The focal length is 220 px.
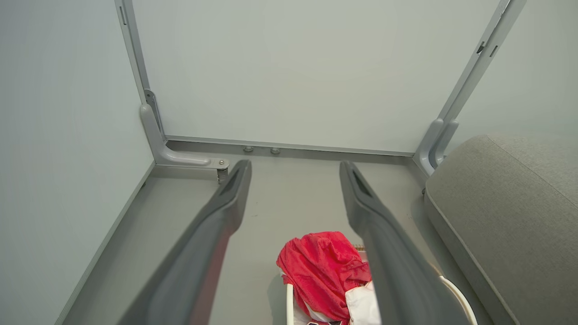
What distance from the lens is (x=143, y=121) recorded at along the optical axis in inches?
20.78

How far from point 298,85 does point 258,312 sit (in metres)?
0.576

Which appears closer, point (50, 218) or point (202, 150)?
point (50, 218)

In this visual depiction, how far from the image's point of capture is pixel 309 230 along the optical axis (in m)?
0.554

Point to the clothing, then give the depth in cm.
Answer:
(322, 271), 34.8 cm

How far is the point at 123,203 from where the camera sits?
0.481 meters

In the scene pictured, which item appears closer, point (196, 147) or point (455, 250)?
point (455, 250)

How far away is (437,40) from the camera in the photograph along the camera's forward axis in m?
0.600

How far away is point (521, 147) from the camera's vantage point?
461 mm

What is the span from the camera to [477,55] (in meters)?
0.637

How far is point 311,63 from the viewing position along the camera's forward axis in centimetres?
61.3

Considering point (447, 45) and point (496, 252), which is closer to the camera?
point (496, 252)

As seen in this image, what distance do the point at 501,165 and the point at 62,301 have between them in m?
0.856

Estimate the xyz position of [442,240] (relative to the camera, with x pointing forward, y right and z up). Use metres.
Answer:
(0.595, 0.415, -0.187)

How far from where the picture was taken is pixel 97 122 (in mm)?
386

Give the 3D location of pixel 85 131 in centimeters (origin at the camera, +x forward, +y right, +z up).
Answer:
(36.0, -34.5, 6.9)

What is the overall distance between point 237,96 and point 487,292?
0.771 m

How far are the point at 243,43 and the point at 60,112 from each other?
0.409 metres
